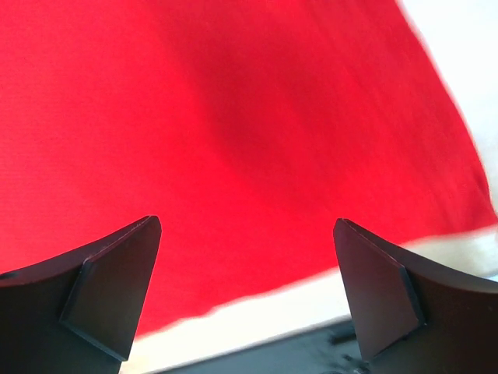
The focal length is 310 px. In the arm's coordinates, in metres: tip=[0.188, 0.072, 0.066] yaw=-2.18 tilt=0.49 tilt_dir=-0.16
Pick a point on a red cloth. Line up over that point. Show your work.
Red cloth: at (251, 122)
Going straight down, the gripper lands at: (264, 180)
Error right in the picture ≈ -0.009 m
Error up in the picture ≈ 0.037 m
Picture right, in the arm's axes = (cos(yaw), sin(yaw)) = (cos(-2.18), sin(-2.18)) = (-0.572, -0.820)
Picture up, in the arm's axes = (-sin(yaw), cos(yaw)) = (0.820, -0.572)
Move = error right · picture right + error up · picture up = -0.009 · (-0.572, -0.820) + 0.037 · (0.820, -0.572) = (0.035, -0.014) m
Target = tip + move = (0.188, 0.072) + (0.035, -0.014) = (0.223, 0.058) m
Distance to move = √(0.035² + (-0.014)²) = 0.038 m
Lined up to begin with (within 0.02 m)? 0.038 ≥ 0.02, so no
